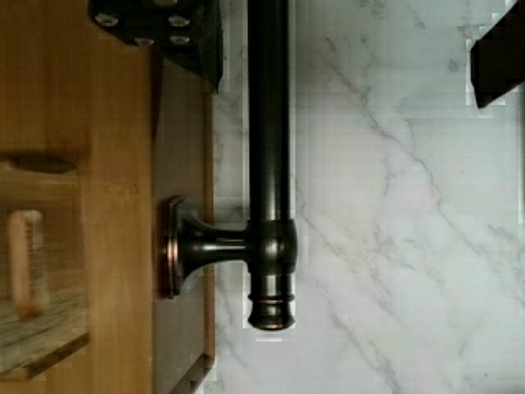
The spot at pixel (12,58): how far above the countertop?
0.124 metres
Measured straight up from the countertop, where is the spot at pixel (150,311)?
0.124 metres
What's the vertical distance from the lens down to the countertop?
0.336 metres
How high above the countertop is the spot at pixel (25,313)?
0.168 metres
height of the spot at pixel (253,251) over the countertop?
0.084 metres
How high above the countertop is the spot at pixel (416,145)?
0.000 metres
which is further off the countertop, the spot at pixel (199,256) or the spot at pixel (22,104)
the spot at pixel (22,104)
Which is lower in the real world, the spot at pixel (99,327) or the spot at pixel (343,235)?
the spot at pixel (343,235)
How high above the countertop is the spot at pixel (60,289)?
0.144 metres
